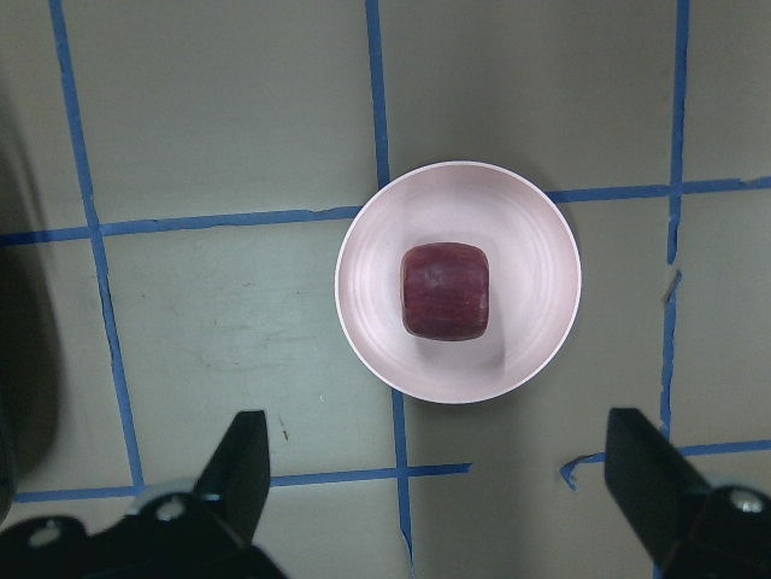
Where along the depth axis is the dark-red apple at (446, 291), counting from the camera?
It's about 395 mm away.

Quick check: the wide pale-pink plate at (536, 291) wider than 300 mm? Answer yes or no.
No

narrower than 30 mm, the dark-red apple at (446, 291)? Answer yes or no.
No

